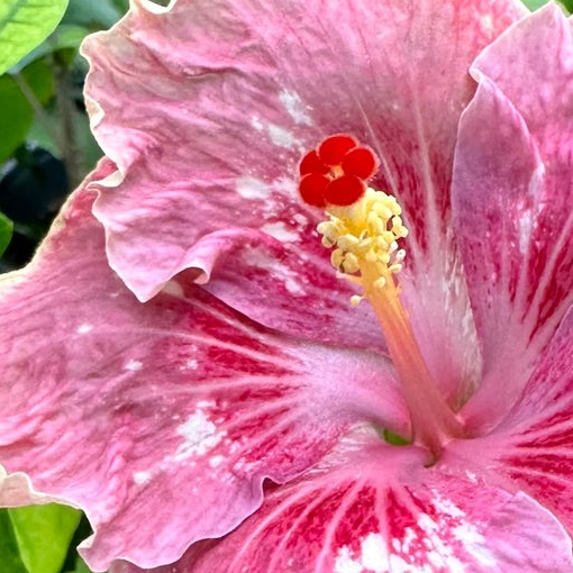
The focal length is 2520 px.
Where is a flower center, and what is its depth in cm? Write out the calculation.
Position in the image: (374, 267)
Edges: (328, 138), (443, 446)
Span in the image = √((443 − 328)² + (446 − 138)²) = 329 px
Real span ≈ 5.5 cm
Distance from the camera = focal length × real span ÷ span in the image = 2520 × 5.5 ÷ 329 = 42.1 cm
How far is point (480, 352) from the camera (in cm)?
45.1
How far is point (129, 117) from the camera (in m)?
0.416
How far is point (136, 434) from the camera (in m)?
0.415
